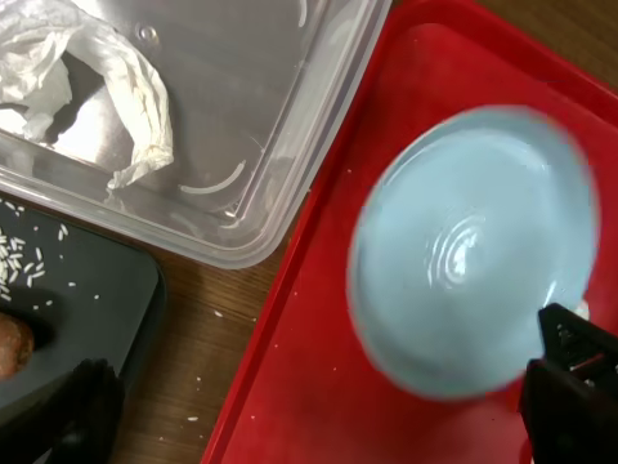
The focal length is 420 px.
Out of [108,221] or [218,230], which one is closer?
[108,221]

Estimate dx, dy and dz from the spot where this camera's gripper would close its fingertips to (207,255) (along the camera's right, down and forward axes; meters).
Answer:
(-0.040, -0.025, 0.063)

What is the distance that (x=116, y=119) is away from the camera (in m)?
0.234

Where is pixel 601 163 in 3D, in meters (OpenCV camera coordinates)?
(0.221, -0.052, 0.305)

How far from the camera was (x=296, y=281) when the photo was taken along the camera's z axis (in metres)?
0.265

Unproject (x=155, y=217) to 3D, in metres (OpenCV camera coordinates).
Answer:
(-0.087, -0.008, 0.239)

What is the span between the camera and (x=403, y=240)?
0.898 feet

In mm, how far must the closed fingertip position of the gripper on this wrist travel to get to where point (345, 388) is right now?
198

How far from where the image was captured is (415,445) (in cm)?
29.3

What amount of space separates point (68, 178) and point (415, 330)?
0.231 meters

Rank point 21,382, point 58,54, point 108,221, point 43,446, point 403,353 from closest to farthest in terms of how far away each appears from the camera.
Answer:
point 43,446, point 108,221, point 58,54, point 21,382, point 403,353

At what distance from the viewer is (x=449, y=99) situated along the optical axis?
10.90 inches

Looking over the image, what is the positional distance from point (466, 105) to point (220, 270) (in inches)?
7.69

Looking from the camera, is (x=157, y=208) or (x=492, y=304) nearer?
(x=157, y=208)

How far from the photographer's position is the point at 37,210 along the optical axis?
23.2 cm

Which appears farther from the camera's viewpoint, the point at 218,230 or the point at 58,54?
the point at 218,230

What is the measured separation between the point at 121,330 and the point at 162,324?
0.023 metres

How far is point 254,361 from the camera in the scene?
261 millimetres

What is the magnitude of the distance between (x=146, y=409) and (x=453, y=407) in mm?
209

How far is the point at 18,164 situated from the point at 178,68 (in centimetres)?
9.8

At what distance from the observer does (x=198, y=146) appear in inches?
9.58

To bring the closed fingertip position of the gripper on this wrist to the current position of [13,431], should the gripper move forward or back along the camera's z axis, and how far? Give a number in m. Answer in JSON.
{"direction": "back", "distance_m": 0.029}

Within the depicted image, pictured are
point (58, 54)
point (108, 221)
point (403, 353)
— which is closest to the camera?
point (108, 221)

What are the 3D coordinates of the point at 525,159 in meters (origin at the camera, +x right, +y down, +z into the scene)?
(0.153, -0.051, 0.288)

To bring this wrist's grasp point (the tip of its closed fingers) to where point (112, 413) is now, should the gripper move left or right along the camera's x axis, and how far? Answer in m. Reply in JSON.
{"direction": "left", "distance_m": 0.046}

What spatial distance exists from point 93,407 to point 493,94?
0.291 m

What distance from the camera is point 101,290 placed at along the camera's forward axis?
9.52 inches
